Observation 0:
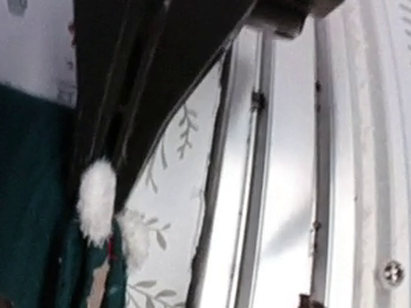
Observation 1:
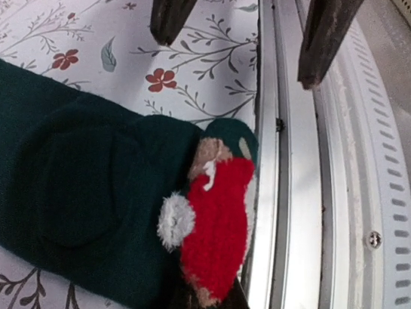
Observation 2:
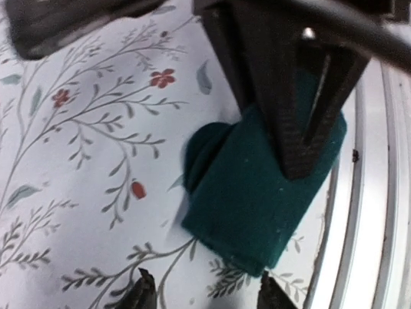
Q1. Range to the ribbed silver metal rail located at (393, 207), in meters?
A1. 0.134 m

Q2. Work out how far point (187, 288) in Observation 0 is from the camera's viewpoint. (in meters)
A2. 0.144 m

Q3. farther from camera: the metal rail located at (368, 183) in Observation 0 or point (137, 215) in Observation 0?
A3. The metal rail located at (368, 183) in Observation 0

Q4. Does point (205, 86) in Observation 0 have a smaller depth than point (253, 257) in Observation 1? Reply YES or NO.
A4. NO

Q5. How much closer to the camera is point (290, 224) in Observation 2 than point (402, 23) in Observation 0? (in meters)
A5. 0.140 m

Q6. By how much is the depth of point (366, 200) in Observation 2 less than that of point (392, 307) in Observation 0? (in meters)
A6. 0.025 m

